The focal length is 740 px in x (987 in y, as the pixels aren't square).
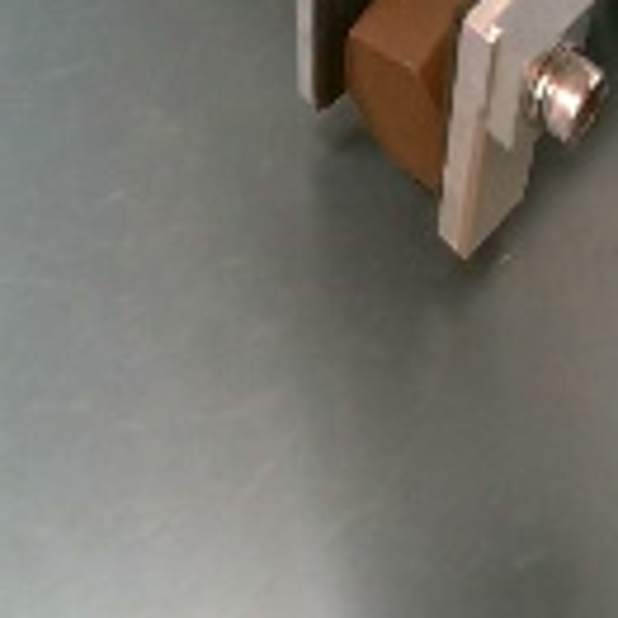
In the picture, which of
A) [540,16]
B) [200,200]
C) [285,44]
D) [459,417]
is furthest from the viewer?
[285,44]

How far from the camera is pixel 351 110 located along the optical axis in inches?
6.60

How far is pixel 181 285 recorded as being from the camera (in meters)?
0.15

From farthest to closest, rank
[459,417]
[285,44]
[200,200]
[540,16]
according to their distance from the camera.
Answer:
[285,44] > [200,200] > [459,417] > [540,16]

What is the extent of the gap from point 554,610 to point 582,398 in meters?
0.03

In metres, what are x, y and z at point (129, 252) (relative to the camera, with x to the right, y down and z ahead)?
(-0.036, -0.009, 0.153)

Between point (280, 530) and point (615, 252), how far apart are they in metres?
0.08

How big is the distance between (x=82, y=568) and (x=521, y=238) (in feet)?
0.31

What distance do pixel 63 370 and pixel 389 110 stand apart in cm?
7.3

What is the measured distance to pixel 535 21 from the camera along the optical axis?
10.2 cm

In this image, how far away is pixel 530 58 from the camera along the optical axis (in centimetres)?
10.4

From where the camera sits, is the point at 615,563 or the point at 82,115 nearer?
the point at 615,563

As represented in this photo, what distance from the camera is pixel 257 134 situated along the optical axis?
16.6 cm

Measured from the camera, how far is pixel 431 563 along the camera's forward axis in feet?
0.40

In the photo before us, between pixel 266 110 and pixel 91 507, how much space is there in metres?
0.08

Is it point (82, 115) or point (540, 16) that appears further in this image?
point (82, 115)

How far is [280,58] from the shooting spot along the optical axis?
176mm

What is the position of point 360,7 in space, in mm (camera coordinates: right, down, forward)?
(11, -46, 149)

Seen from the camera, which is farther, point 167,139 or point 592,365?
point 167,139

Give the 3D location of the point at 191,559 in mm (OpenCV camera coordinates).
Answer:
(-19, 31, 124)

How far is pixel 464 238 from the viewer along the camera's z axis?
0.13 metres

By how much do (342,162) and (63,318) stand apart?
6.2cm

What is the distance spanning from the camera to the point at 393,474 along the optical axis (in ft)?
0.42
